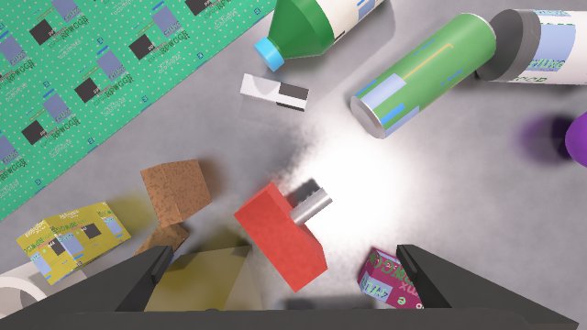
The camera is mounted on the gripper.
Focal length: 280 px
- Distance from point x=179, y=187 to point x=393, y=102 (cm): 20.5
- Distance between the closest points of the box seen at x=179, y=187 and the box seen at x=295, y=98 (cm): 8.6
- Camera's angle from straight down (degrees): 4
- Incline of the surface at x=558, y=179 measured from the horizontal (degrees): 0
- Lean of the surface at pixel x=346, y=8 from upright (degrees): 47
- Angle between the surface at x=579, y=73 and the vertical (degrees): 30
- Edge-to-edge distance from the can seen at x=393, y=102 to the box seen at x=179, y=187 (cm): 17.4
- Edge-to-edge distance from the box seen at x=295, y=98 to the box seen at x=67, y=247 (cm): 19.6
